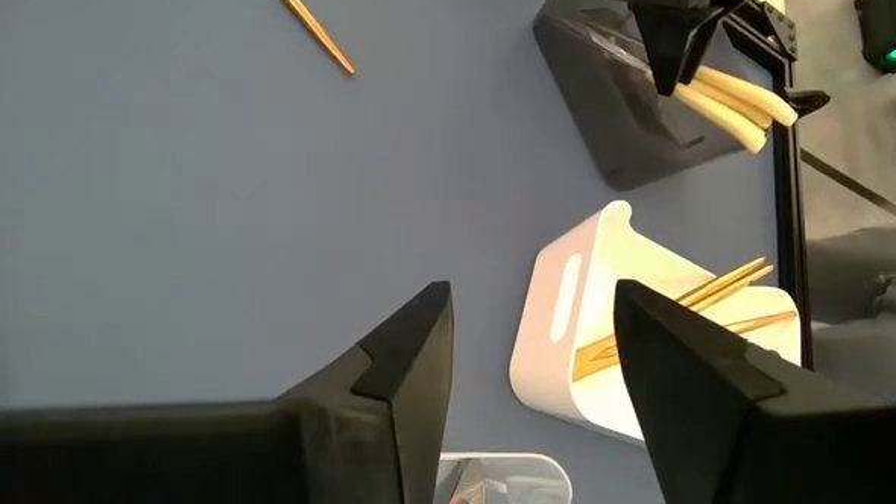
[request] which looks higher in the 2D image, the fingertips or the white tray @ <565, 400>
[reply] The fingertips are higher in the 2D image.
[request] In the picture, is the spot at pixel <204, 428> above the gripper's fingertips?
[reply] No.
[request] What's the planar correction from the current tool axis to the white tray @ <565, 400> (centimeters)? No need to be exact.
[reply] Move the gripper 3 cm right and 13 cm down.
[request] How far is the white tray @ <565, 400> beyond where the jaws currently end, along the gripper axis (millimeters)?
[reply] I'd say 126 mm.
